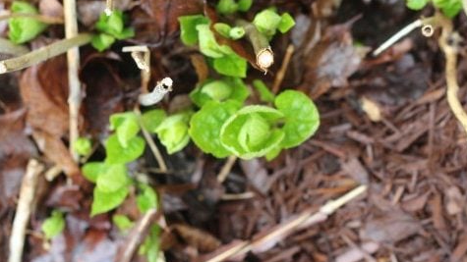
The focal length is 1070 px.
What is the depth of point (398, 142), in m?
0.622
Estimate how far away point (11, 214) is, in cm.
63.8
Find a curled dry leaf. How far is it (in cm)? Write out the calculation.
Pixel: (48, 110)
Edges: (41, 63), (68, 176)
Apparent size = sqrt((68 - 41)^2 + (176 - 63)^2) = 116 px
Actual size: about 6.6 cm
Depth = focal length * actual size / apparent size = 1070 * 6.6 / 116 = 60.9 cm
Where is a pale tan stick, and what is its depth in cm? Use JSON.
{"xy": [71, 34], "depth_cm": 59.2}
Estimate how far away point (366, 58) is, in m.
0.617
